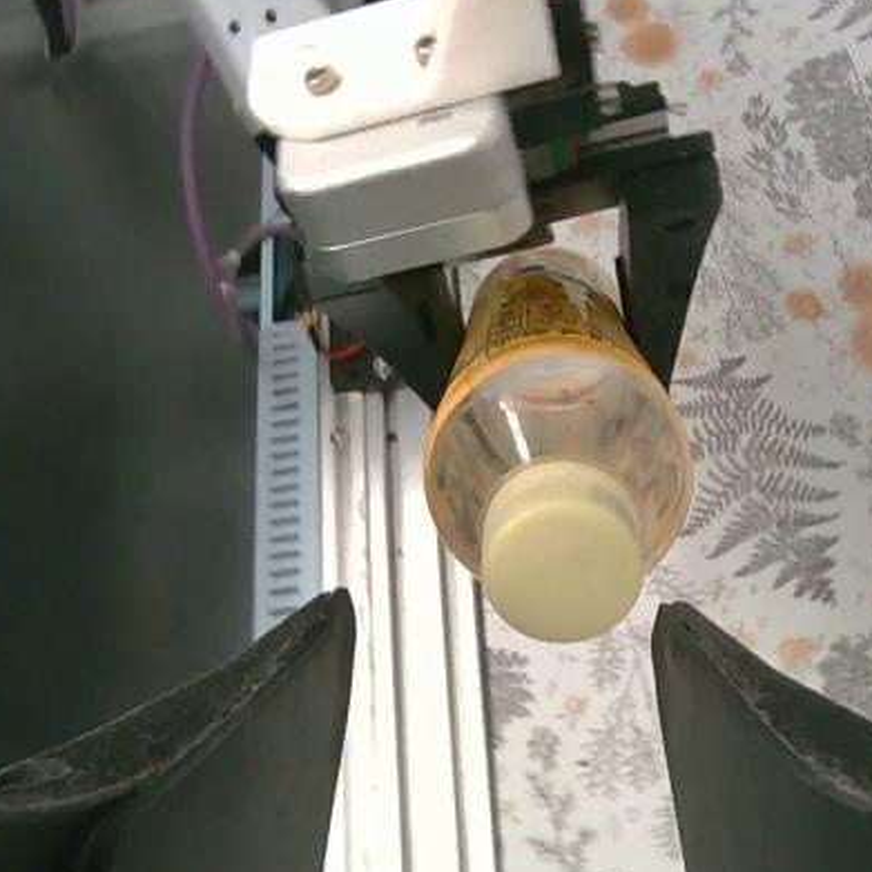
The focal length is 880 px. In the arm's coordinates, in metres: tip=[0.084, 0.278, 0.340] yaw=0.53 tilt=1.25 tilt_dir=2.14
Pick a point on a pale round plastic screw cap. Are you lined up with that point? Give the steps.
Pale round plastic screw cap: at (560, 549)
Where the gripper would land if lowered straight down: (507, 628)
Gap right in the picture ≈ 0.011 m
Gap up in the picture ≈ 0.012 m
Picture right, in the arm's axes = (cos(yaw), sin(yaw)) = (cos(0.53), sin(0.53)) = (0.863, 0.506)
Picture up, in the arm's axes = (-sin(yaw), cos(yaw)) = (-0.506, 0.863)
Move = gap right × picture right + gap up × picture up = 0.011 × (0.863, 0.506) + 0.012 × (-0.506, 0.863) = (0.003, 0.016) m
Goal = tip + move = (0.084, 0.278) + (0.003, 0.016) = (0.087, 0.294) m
Length of the move = √(0.003² + 0.016²) = 0.016 m
Lined up (within 0.02 m)? 0.016 < 0.02, so yes
